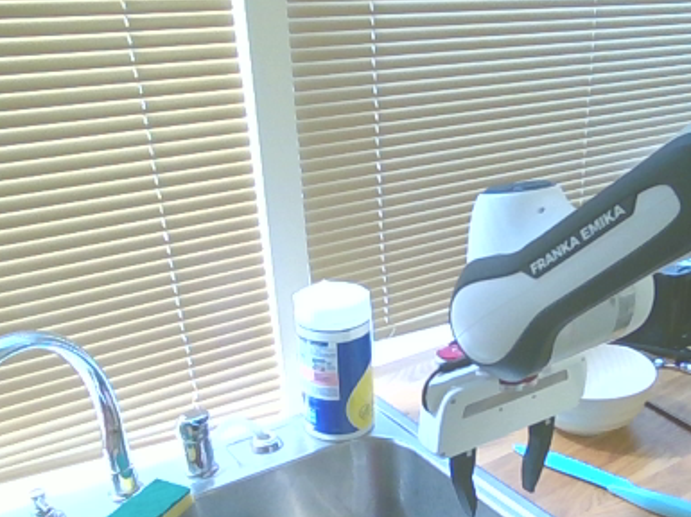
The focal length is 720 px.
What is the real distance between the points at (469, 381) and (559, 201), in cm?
18.4
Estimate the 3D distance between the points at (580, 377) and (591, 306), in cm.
29.1
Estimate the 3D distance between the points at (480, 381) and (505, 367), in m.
0.14
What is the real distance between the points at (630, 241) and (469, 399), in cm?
27.6
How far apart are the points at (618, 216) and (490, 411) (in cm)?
30.2
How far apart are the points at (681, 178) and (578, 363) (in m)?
0.35
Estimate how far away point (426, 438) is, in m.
0.70
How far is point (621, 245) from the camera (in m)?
0.45
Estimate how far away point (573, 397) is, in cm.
76.8
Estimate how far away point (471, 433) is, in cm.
70.4
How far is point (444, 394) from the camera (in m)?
0.67
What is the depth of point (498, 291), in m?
0.53
